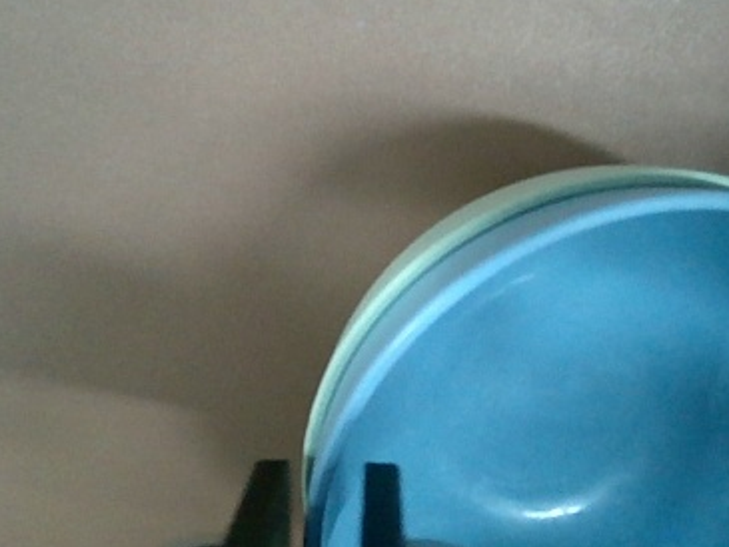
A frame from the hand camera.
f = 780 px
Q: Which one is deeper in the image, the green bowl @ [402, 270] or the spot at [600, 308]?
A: The spot at [600, 308].
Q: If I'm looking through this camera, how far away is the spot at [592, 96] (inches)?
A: 7.4 inches.
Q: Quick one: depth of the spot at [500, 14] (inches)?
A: 7.1 inches.
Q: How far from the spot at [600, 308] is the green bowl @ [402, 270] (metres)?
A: 0.066 metres.
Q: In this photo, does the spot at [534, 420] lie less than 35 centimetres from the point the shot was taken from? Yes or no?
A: Yes.
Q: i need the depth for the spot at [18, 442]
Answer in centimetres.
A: 21.6 centimetres.
